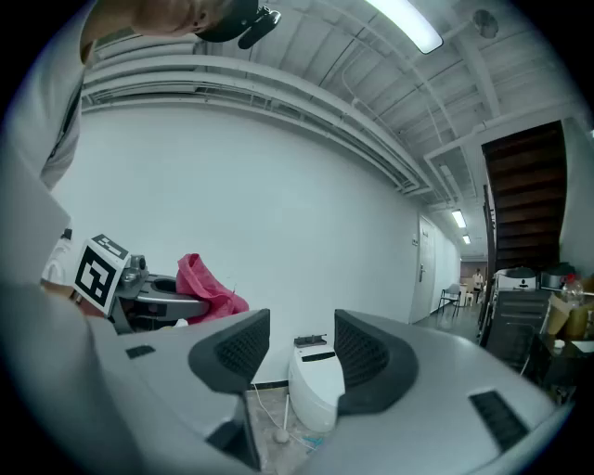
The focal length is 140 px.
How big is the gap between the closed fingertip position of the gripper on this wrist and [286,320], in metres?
1.189

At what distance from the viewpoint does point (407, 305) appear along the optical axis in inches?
74.61

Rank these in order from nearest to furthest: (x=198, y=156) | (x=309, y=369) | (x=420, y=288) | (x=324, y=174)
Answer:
(x=309, y=369), (x=198, y=156), (x=324, y=174), (x=420, y=288)

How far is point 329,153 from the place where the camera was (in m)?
1.432

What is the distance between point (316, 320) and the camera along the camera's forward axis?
1.219 metres

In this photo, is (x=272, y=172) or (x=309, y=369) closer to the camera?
(x=309, y=369)

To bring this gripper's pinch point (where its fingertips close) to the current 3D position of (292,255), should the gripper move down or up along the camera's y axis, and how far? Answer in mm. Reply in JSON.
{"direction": "down", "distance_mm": 77}

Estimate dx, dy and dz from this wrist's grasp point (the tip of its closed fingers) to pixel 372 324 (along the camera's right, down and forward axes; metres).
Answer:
(0.056, 0.003, -0.028)

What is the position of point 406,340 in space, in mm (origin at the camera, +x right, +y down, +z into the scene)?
(55, 52, 52)

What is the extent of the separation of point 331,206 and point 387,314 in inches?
66.33

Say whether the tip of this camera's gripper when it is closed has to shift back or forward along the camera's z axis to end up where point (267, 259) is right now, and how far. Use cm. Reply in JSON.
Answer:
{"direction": "forward", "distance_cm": 98.4}

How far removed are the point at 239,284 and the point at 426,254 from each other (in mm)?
3271

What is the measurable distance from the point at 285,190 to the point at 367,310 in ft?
5.301

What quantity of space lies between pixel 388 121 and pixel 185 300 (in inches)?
84.81

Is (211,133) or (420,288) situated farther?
(420,288)

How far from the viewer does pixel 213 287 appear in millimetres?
181

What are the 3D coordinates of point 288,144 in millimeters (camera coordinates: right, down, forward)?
(-104, -960, 1238)

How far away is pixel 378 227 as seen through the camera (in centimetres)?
165.3

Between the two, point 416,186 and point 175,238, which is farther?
point 416,186

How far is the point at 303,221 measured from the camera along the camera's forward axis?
1.241 meters

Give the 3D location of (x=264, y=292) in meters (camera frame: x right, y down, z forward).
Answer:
(-0.267, 0.417, 1.059)

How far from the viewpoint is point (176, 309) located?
129 millimetres

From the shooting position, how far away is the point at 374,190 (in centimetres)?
169.1

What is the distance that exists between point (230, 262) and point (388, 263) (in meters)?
1.869

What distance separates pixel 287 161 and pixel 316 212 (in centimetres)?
56.0

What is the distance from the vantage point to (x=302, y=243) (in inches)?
47.85

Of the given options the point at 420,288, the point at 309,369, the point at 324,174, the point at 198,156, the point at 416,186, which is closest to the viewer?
the point at 309,369
